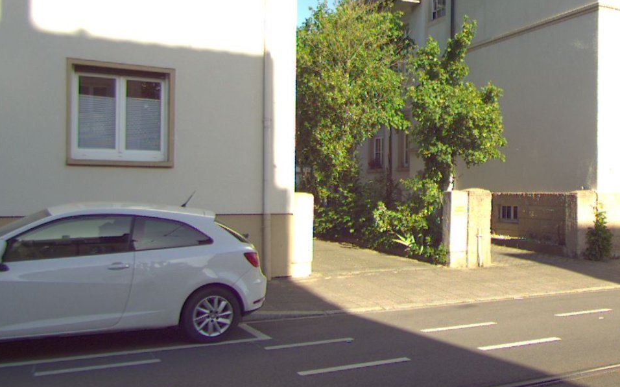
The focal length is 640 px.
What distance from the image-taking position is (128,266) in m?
6.78

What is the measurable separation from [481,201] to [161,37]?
6.64m

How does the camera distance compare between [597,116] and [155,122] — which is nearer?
[155,122]

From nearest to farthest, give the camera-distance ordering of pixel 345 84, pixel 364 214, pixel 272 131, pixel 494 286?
pixel 494 286
pixel 272 131
pixel 364 214
pixel 345 84

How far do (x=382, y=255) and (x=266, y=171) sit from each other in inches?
149

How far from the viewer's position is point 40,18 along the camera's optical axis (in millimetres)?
10001

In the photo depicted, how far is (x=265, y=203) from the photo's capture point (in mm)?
11191

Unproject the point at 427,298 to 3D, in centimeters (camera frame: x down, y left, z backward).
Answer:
(155, -180, -967)

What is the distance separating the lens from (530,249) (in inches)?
577

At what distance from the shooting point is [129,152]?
419 inches

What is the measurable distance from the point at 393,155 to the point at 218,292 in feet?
60.4

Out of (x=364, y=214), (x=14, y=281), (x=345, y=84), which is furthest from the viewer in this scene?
(x=345, y=84)

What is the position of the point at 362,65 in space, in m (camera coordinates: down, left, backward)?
(-3.52, -1.53, -18.16)

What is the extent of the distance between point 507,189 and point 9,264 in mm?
13221

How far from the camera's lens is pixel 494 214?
17.6 meters

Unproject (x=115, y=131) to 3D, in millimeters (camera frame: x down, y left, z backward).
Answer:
(-933, 2953, -10577)

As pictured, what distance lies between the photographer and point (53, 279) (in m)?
6.52

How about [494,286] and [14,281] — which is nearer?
[14,281]

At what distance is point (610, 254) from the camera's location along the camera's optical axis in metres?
13.9

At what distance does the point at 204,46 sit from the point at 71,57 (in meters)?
1.93

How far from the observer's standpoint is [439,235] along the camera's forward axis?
12628 millimetres

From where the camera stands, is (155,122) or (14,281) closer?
(14,281)

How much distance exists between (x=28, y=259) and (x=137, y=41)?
487 centimetres
